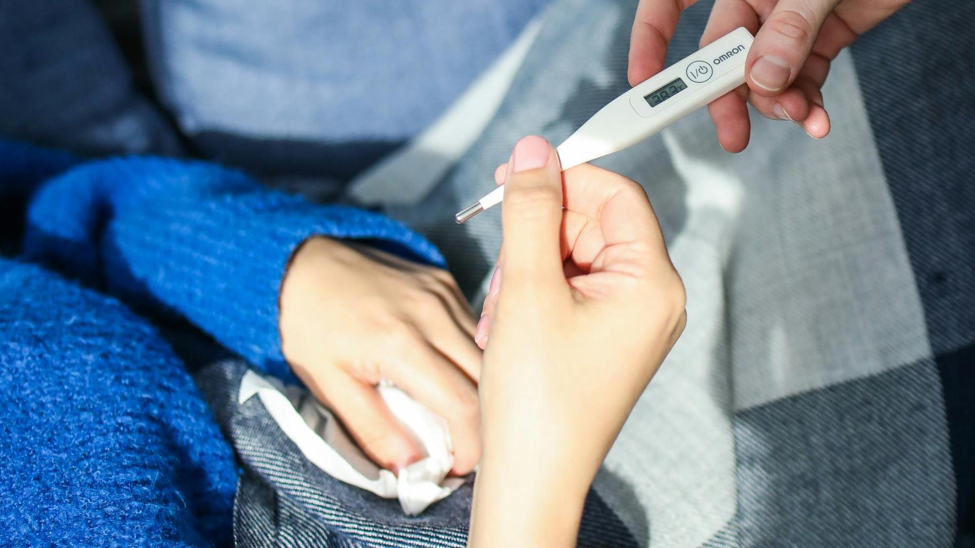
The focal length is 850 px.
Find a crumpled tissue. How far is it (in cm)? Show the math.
Pixel: (346, 451)
Edges: (239, 392), (461, 484)
Span in the image = sqrt((461 - 239)^2 + (484 - 392)^2) = 240 px
True span: about 9.5 cm
Depth = focal length * true span / span in the image = 850 * 9.5 / 240 = 33.6 cm
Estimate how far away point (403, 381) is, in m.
0.339
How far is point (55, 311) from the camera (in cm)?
34.0
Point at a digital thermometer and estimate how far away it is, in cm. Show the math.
Pixel: (650, 105)
Edges: (457, 219), (750, 44)
Span in the image = sqrt((750 - 457)^2 + (219 - 44)^2) = 341 px
True span: about 12.2 cm
Depth = focal length * true span / span in the image = 850 * 12.2 / 341 = 30.4 cm
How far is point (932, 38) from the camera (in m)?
0.383
